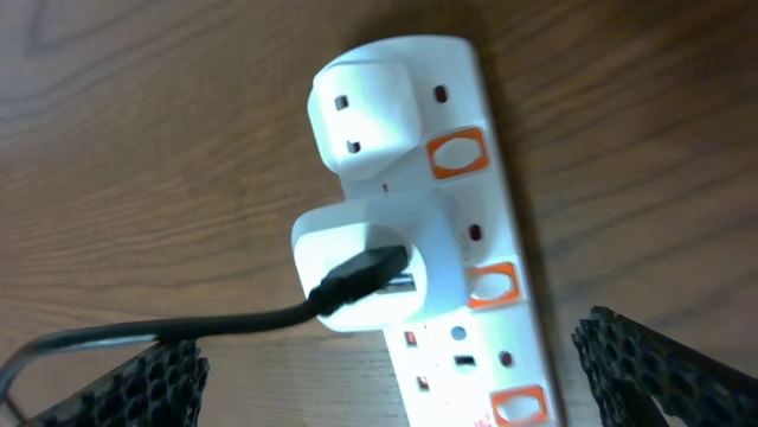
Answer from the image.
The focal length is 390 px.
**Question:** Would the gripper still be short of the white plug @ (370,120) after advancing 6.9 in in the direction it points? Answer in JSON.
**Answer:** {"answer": false}

